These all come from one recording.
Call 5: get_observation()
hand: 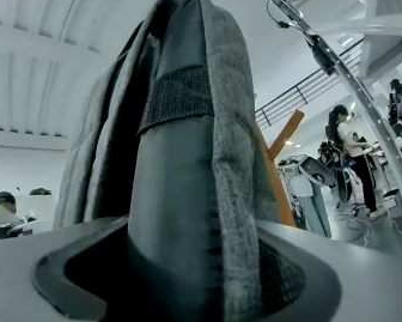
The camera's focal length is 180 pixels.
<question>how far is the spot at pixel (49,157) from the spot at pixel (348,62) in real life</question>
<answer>Around 6.54 meters.</answer>
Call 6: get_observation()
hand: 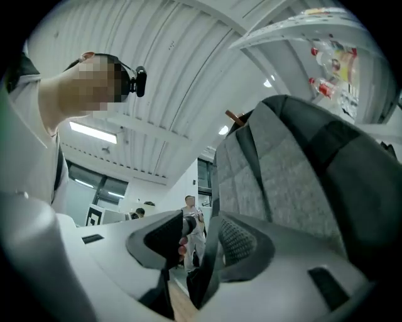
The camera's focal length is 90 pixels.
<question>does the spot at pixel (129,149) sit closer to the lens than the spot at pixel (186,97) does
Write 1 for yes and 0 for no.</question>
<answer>0</answer>
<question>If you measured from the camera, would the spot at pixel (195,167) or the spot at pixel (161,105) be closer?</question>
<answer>Looks like the spot at pixel (161,105).</answer>
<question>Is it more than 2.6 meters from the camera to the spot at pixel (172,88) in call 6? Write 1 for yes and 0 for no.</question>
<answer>0</answer>
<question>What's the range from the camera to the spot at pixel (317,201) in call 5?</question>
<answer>About 1.98 meters.</answer>
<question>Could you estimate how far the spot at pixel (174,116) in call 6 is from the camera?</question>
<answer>Maybe 1.48 meters.</answer>
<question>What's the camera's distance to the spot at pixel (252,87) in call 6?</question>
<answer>1.07 meters, roughly.</answer>
